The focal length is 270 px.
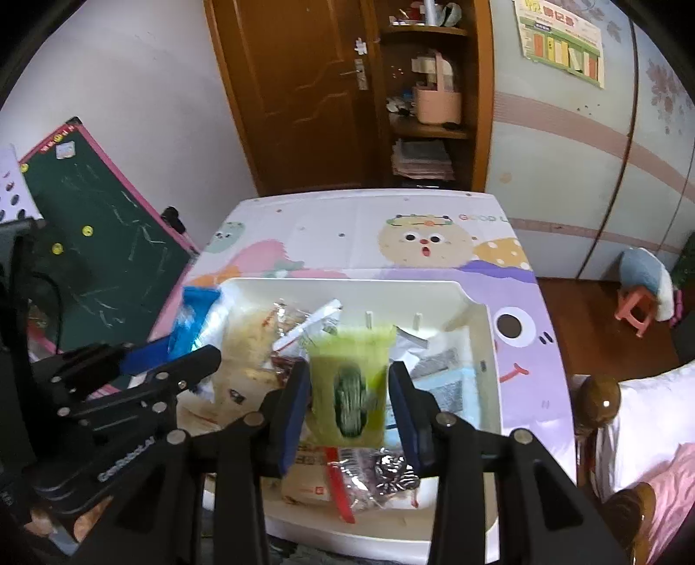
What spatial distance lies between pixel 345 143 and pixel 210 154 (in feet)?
2.58

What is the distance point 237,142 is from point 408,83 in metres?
1.07

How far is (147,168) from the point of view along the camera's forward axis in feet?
2.44

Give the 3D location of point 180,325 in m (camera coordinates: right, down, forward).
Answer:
(-0.113, 0.018, 0.153)

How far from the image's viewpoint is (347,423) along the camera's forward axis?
113 mm

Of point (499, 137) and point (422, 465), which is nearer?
point (422, 465)

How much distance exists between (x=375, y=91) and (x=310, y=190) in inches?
31.65

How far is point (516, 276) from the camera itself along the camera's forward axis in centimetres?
36.9

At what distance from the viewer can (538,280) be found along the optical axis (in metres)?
1.18

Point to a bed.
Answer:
(642, 435)

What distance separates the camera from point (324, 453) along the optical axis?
0.777 ft

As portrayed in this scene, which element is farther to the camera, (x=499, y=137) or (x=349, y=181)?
(x=349, y=181)

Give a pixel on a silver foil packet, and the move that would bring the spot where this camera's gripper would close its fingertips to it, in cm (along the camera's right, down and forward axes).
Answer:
(386,474), offset (3.2, 11.3, 6.1)

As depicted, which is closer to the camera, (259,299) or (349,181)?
(259,299)

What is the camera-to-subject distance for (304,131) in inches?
52.88

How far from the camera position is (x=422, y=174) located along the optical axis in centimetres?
108.5

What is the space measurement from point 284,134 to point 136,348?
5.360 feet

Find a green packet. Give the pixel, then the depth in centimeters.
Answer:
(349, 387), 11.4 centimeters

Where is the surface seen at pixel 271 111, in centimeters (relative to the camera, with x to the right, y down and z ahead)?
(-45.4, -111.4, 124.4)

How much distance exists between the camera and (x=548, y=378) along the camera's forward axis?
10.06 inches
